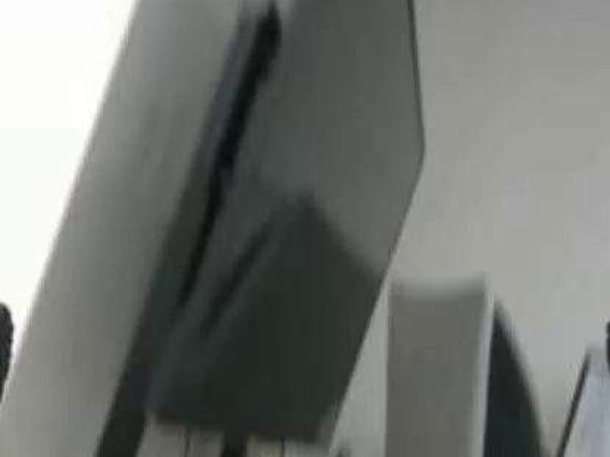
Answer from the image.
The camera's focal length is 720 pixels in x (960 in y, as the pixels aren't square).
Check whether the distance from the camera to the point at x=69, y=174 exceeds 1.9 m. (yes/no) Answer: no
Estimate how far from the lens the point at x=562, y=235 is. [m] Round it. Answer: Maybe 2.74 m.
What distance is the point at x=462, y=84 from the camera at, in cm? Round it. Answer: Roughly 296 cm from the viewpoint.
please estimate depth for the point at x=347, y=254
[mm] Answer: The camera is 1230 mm from the point at x=347, y=254.
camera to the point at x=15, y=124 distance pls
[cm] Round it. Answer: I'd estimate 87 cm.
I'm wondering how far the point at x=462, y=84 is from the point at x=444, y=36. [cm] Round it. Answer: Just about 18 cm.
